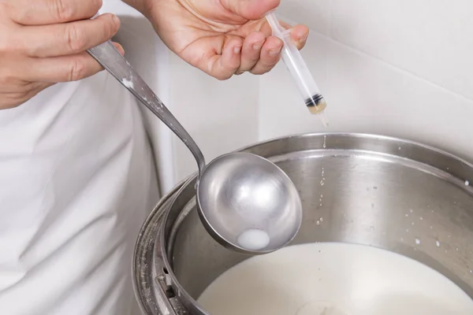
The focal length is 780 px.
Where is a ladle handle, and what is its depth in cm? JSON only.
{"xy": [143, 93], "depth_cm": 61.1}
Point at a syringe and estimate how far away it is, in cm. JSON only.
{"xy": [299, 70], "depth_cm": 65.8}
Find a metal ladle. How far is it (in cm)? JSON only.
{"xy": [226, 181], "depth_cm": 68.2}
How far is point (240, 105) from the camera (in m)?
0.894
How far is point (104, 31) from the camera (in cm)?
55.0
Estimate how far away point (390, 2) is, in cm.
68.3
